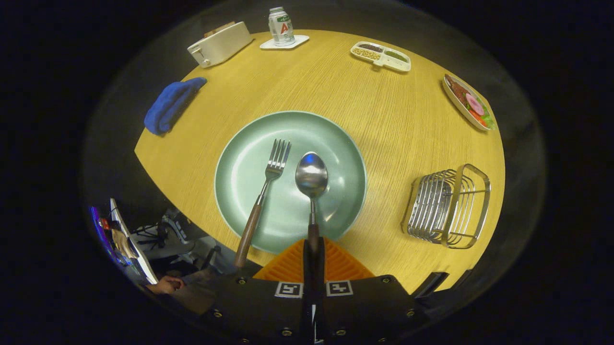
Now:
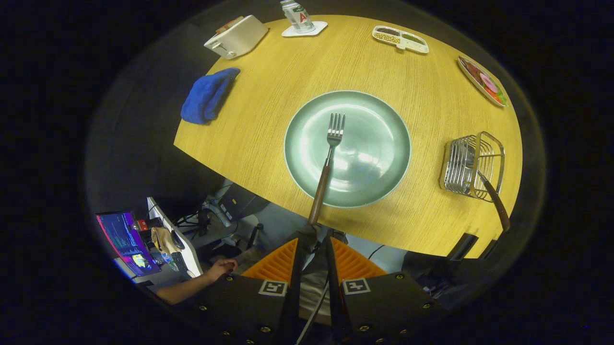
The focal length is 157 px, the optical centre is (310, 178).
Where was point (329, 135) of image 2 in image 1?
[268, 167]
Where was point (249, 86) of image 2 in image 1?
[207, 100]
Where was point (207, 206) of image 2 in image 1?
[166, 220]
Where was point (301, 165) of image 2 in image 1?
[232, 198]
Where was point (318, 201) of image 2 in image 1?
[244, 244]
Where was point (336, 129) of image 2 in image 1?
[277, 160]
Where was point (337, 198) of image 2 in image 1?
[271, 241]
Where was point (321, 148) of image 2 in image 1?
[257, 181]
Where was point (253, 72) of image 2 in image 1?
[217, 84]
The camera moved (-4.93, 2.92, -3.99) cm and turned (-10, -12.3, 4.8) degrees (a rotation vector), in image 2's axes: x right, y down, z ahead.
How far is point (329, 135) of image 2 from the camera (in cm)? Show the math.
Same point in image 1: (268, 167)
Lens distortion: too large to triangulate
Depth by eye ~ 26.4 cm
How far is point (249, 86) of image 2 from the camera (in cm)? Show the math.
Same point in image 1: (207, 100)
Lens distortion: too large to triangulate
Depth by eye ~ 31.9 cm
